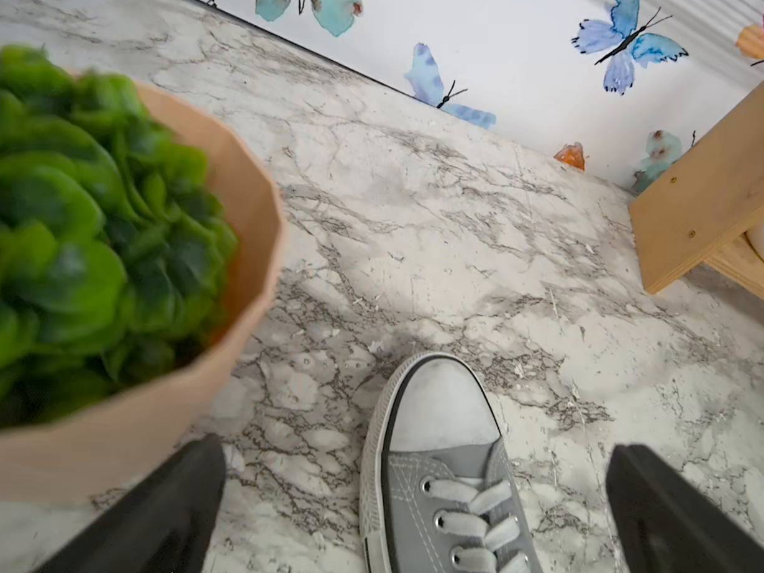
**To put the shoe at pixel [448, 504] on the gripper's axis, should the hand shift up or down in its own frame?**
Down.

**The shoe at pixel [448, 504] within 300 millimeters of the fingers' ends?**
Yes.

